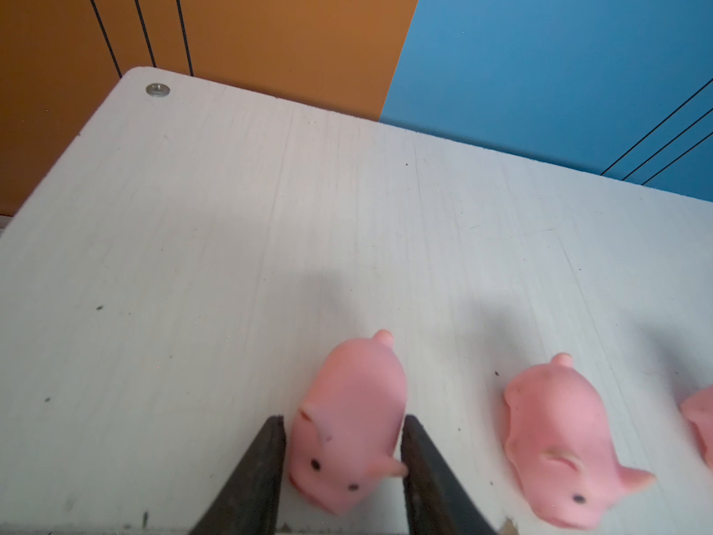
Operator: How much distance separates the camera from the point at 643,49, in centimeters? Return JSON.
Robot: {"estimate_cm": 29.5}
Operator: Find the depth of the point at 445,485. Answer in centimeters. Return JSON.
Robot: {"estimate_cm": 6.7}
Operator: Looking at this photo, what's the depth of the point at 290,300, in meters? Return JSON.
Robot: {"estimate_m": 0.123}
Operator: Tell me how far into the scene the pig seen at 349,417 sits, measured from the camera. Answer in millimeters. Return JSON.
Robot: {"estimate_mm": 79}
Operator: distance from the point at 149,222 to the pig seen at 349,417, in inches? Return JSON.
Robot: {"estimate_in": 4.4}
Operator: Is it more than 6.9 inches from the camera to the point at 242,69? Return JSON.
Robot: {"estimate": true}
